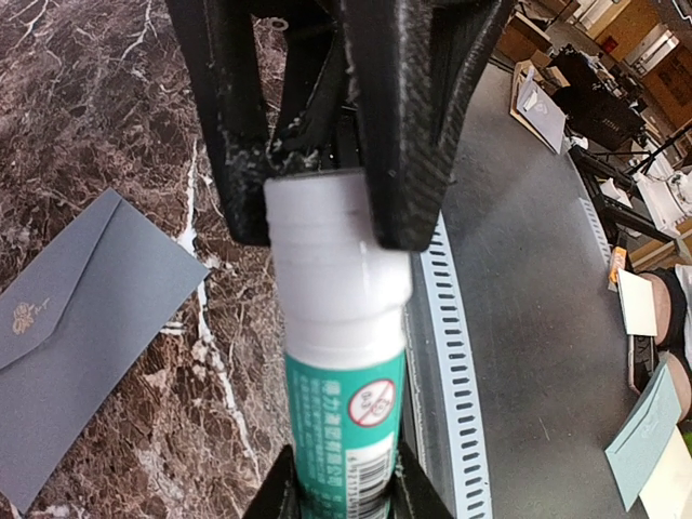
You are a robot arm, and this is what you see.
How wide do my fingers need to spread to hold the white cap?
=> Approx. 2.2 cm
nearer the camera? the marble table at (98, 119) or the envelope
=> The envelope
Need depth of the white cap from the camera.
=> Approx. 5.4 cm
